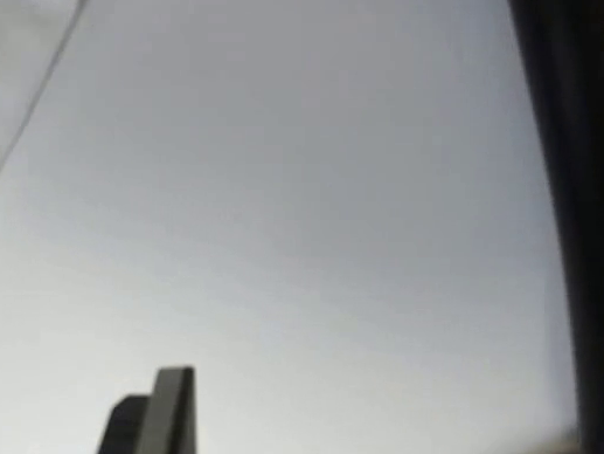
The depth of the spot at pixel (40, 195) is 26.1 cm.
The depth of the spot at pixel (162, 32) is 24.3 cm.
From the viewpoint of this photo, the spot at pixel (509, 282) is 24.7 cm away.
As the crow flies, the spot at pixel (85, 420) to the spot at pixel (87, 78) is 11.1 cm.
